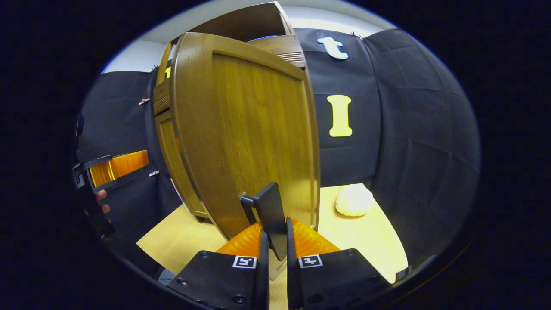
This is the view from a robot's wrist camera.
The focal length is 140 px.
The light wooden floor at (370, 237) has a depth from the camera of 35 centimeters.
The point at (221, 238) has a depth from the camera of 48 centimeters.
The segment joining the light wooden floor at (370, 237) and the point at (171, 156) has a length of 83 centimeters.
